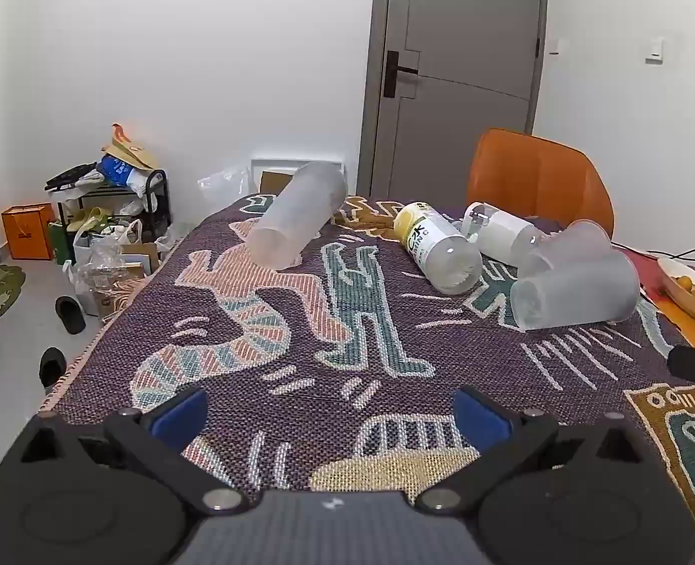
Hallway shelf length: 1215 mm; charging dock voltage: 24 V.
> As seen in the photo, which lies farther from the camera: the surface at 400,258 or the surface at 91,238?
surface at 91,238
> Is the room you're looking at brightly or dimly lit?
Brightly lit
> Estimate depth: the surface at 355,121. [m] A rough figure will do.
1.6
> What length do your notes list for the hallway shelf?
1215 mm
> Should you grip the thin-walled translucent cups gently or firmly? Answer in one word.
Gently
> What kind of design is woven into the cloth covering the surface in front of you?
Cartoon-like dancing figures
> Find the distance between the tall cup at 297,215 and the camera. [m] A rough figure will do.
0.4
